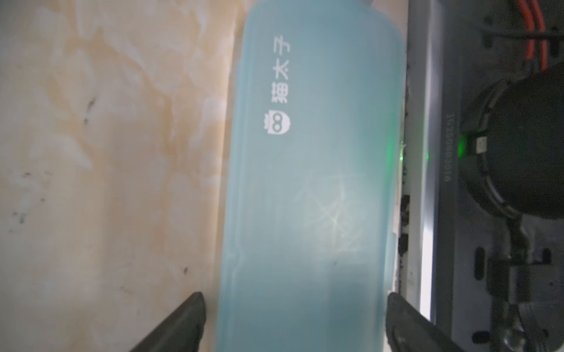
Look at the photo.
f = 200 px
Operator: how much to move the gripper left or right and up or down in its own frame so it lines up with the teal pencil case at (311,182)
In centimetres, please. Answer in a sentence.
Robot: You'd move 1.1 centimetres to the right and 4.6 centimetres up.
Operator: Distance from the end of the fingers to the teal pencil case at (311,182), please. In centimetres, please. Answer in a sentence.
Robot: I estimate 5.3 centimetres.
